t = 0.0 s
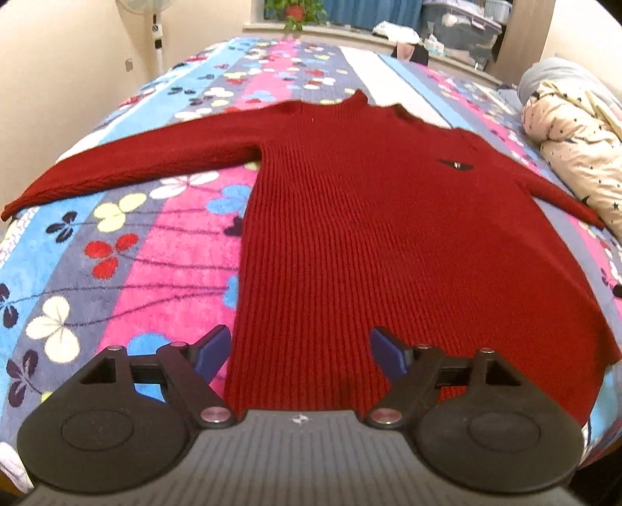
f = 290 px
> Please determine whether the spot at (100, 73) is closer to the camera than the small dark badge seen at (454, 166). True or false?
false
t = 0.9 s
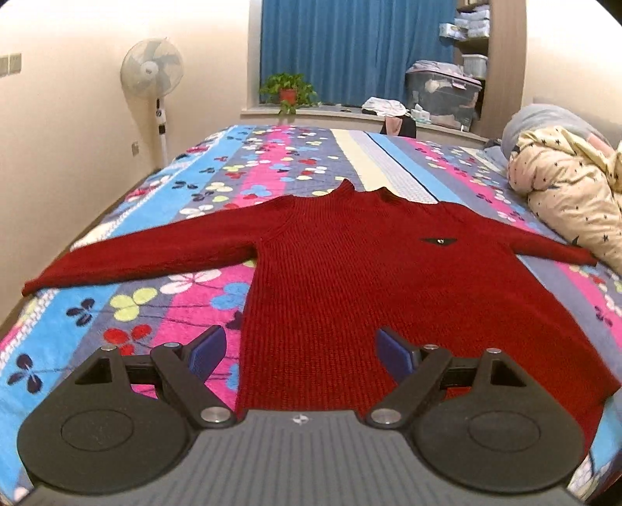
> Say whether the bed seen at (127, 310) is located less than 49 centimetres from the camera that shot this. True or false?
true
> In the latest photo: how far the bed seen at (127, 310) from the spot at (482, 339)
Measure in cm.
44.3 centimetres
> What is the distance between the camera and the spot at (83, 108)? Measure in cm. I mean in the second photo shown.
109.9 centimetres
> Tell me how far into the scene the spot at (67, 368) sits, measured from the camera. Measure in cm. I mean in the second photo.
22.8 centimetres
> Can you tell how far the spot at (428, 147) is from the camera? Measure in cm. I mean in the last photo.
137.6 centimetres
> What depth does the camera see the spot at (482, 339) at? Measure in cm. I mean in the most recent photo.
29.4 centimetres
